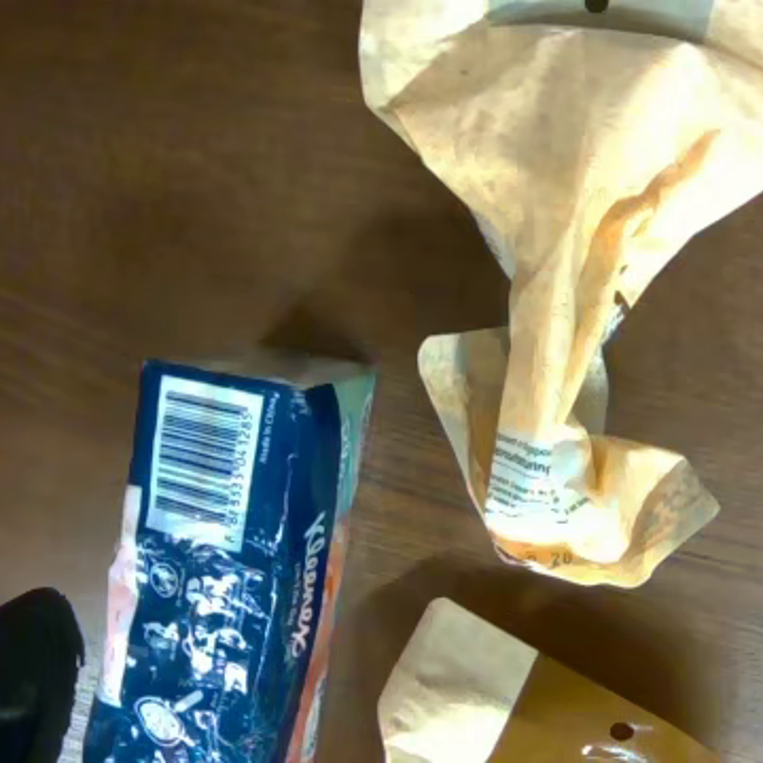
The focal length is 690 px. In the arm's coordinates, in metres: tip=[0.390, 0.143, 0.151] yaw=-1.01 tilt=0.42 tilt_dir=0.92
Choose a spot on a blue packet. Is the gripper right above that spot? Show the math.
Blue packet: at (249, 431)
Where the gripper would land: (502, 486)
Offset right in the picture ~ -0.069 m
Offset up in the picture ~ 0.014 m
Picture right, in the arm's axes = (cos(yaw), sin(yaw)) = (cos(-1.01), sin(-1.01)) = (0.532, -0.847)
Picture up, in the arm's axes = (-sin(yaw), cos(yaw)) = (0.847, 0.532)
Move = offset right * picture right + offset up * picture up = -0.069 * (0.532, -0.847) + 0.014 * (0.847, 0.532) = (-0.025, 0.066) m
Goal = tip + move = (0.390, 0.143) + (-0.025, 0.066) = (0.365, 0.209) m
Distance to move = sqrt((-0.025)**2 + 0.066**2) = 0.071 m
Lined up (within 0.02 m)? 0.071 >= 0.02, so no
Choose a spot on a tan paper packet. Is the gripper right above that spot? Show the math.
Tan paper packet: at (602, 134)
Where the gripper would land: (502, 486)
Offset right in the picture ~ 0.025 m
Offset up in the picture ~ 0.096 m
Picture right, in the arm's axes = (cos(yaw), sin(yaw)) = (cos(-1.01), sin(-1.01)) = (0.532, -0.847)
Picture up, in the arm's axes = (-sin(yaw), cos(yaw)) = (0.847, 0.532)
Move = offset right * picture right + offset up * picture up = 0.025 * (0.532, -0.847) + 0.096 * (0.847, 0.532) = (0.095, 0.030) m
Goal = tip + move = (0.390, 0.143) + (0.095, 0.030) = (0.485, 0.173) m
Distance to move = sqrt(0.095**2 + 0.030**2) = 0.100 m
Lined up (within 0.02 m)? 0.100 >= 0.02, so no
